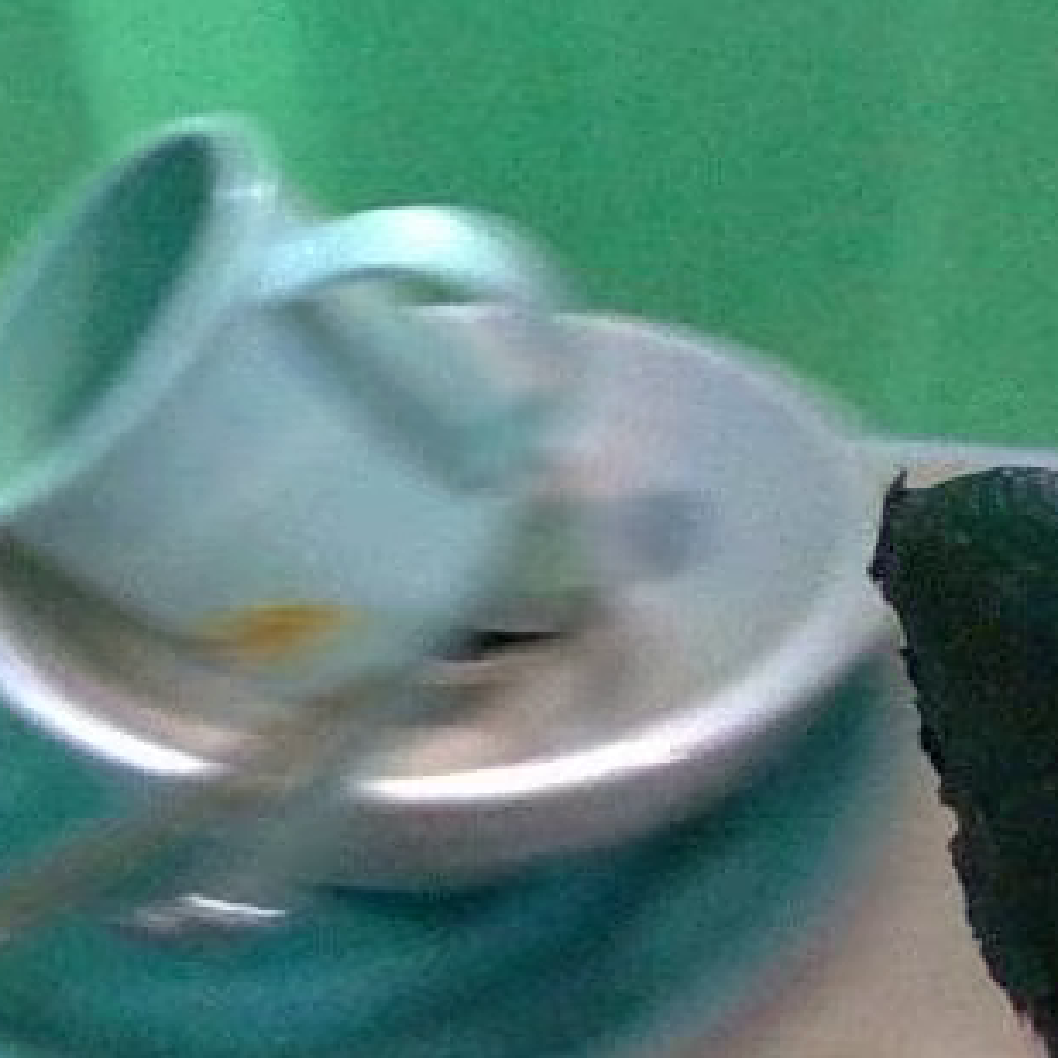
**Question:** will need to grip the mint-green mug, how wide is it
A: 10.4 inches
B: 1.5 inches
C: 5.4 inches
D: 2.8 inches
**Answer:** D

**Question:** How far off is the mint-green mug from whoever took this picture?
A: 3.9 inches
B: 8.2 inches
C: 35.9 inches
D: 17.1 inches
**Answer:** B

